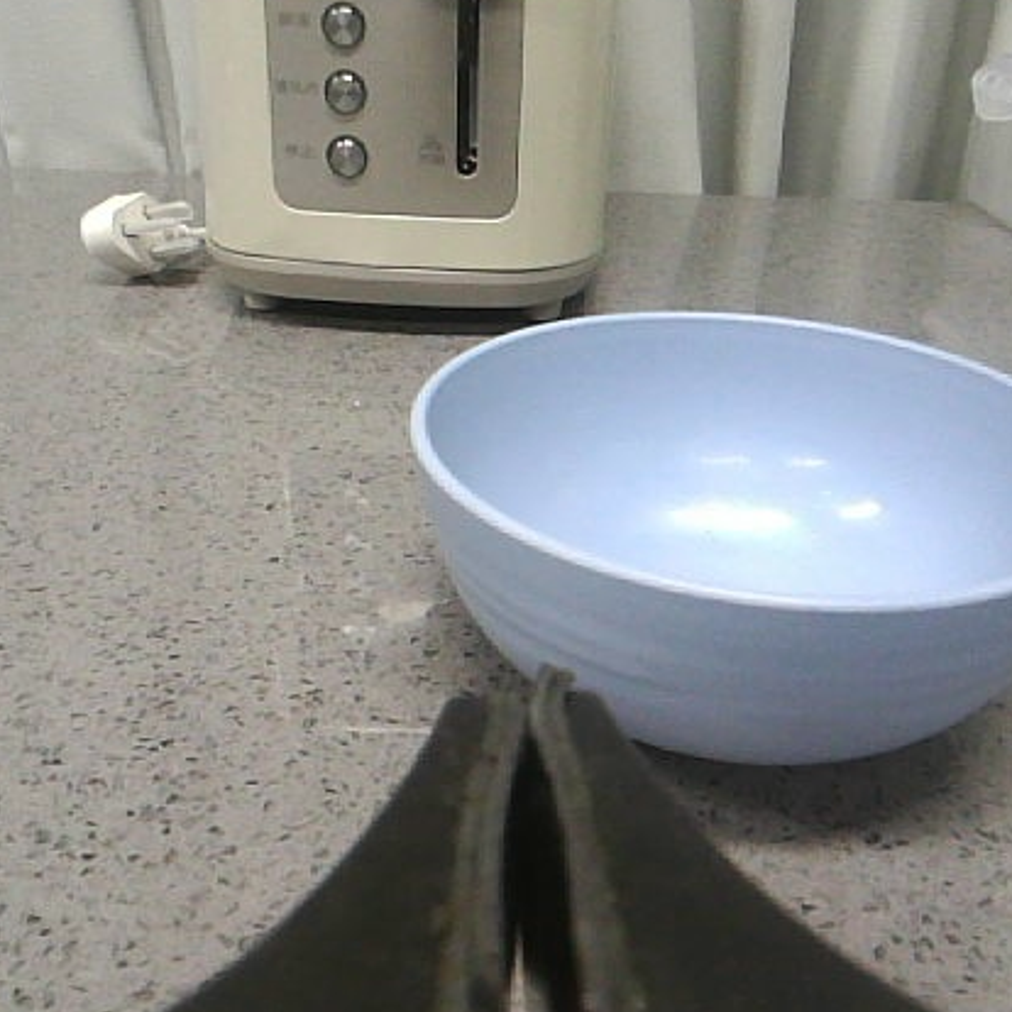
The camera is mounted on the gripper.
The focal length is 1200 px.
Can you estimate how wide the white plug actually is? 4.2 cm
